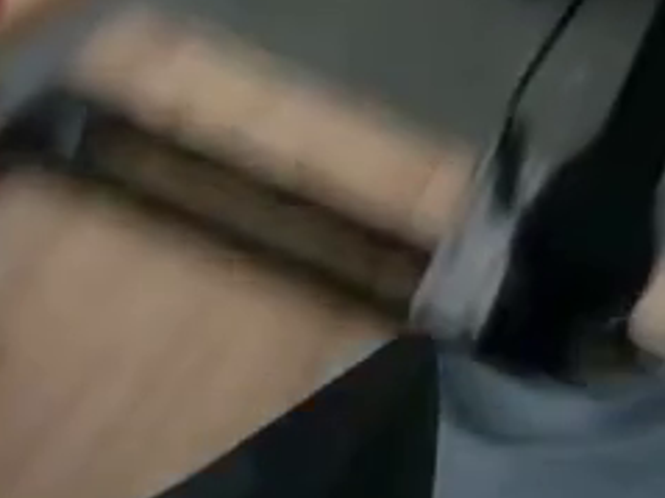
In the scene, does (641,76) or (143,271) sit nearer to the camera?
(641,76)

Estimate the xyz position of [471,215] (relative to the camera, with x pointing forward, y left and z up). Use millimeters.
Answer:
(676, -105, 25)

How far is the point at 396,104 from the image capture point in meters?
2.053

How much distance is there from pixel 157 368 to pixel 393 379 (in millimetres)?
496

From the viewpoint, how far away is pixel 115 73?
727 millimetres

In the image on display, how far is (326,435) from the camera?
0.079m

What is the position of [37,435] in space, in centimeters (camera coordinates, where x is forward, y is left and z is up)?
(53.5, 15.3, -10.0)

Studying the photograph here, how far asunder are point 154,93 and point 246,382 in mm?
259

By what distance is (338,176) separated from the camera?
2.294 feet

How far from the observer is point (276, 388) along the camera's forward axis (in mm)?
575

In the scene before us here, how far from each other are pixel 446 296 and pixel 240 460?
543mm

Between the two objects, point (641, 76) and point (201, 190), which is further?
point (201, 190)

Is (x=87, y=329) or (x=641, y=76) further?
(x=87, y=329)

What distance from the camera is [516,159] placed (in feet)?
2.260

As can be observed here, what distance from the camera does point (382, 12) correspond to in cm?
226.9

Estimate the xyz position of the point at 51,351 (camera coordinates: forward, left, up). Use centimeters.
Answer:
(57.0, 15.6, -5.9)

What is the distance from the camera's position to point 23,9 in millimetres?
706

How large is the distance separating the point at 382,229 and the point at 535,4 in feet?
6.425

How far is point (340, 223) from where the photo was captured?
26.22 inches

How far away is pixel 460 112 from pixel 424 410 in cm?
202.5

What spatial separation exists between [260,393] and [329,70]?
159.4 cm
